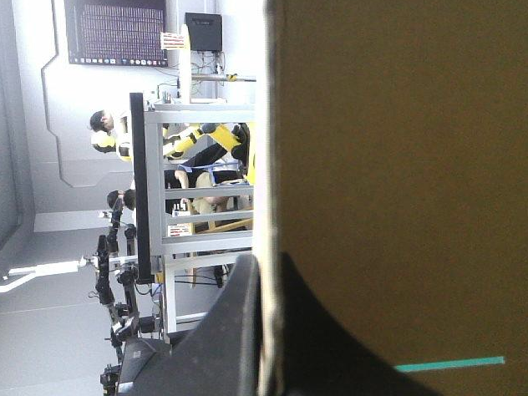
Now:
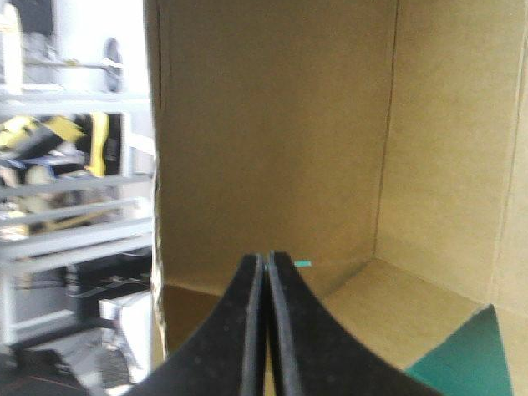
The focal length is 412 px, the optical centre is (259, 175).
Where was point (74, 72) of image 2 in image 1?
[235, 85]
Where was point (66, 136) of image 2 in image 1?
[224, 144]
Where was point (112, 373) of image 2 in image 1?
hidden
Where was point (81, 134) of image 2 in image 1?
[237, 143]
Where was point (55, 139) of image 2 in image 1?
[216, 147]
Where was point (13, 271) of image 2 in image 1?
[177, 265]
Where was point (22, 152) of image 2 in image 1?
[189, 157]
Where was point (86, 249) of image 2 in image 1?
[237, 250]
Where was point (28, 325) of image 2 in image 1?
[190, 315]
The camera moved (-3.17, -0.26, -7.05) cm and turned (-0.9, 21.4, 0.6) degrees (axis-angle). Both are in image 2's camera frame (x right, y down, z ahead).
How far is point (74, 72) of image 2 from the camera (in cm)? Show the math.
Match in image 1: (235, 85)
Lens distortion: small
Without the rotation = (235, 85) rotated by (0.9, -21.4, -0.6) degrees = (68, 70)
Shift in x = 68 − 74 = -6 px, too small to triangulate
Depth by eye ≈ 371.5 cm
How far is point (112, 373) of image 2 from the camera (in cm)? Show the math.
Match in image 1: hidden, so can't triangulate
Depth by eye ≈ 159.2 cm
